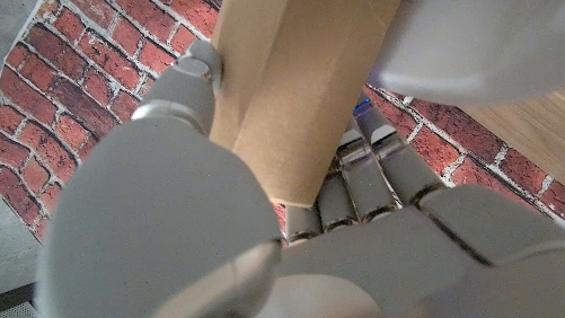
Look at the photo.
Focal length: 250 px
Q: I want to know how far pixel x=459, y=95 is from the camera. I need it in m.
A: about 0.09 m
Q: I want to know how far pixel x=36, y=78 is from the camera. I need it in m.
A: about 0.71 m
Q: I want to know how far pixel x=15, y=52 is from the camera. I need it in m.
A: about 0.72 m
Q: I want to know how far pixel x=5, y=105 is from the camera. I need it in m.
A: about 0.72 m
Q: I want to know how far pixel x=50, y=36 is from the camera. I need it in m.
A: about 0.70 m
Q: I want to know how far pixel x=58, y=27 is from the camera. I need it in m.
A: about 0.70 m
